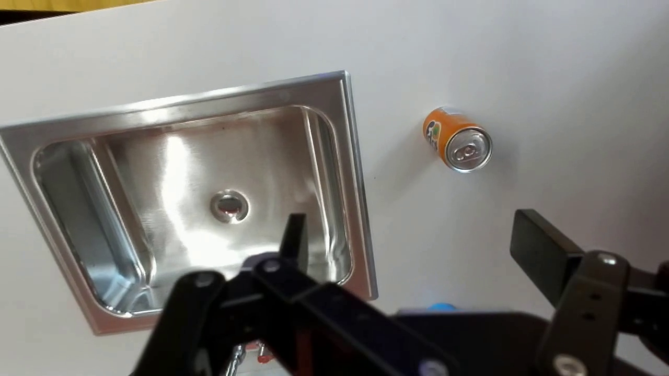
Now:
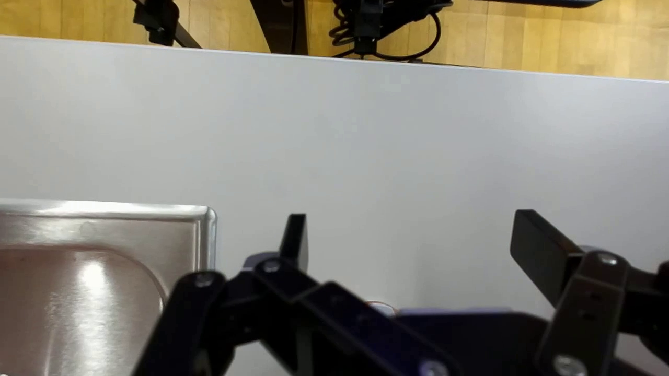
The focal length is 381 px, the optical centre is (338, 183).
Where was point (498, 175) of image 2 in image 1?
[512, 15]
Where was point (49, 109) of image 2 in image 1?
[248, 31]
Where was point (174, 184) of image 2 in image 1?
[323, 61]
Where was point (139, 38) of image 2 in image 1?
out of view
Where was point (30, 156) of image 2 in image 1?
[244, 61]
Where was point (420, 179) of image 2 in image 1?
[464, 28]
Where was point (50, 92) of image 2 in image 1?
[246, 20]
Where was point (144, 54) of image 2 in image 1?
out of view
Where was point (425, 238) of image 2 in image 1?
[470, 64]
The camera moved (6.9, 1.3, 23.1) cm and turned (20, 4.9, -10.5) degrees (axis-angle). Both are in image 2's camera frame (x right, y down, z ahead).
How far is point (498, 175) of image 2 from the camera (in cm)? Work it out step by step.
Match in image 1: (512, 15)
Lens distortion: small
With the camera's turn undone = (512, 15) rotated by (-20, -4.9, 10.5) degrees = (477, 187)
Parallax in x = 477 - 498 = -21 px
Pixels from centre = 477 - 338 = 139 px
Depth = (focal length · move right - pixels from centre · move ahead) / parallax = (381 · 6.9 - 139 · 23.1) / (-21) = (2628.9 - 3210.9) / (-21) = -582 / (-21) = 27.7 cm
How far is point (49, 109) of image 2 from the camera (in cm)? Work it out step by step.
Match in image 1: (248, 31)
Lens distortion: small
With the camera's turn undone = (248, 31) rotated by (-20, -4.9, 10.5) degrees = (237, 154)
Parallax in x = 237 - 49 = 188 px
Pixels from centre = 237 - 338 = -101 px
Depth = (focal length · move right - pixels from centre · move ahead) / parallax = (381 · 6.9 - (-101) · 23.1) / 188 = (2628.9 - (-2333.1)) / 188 = 4962 / 188 = 26.4 cm
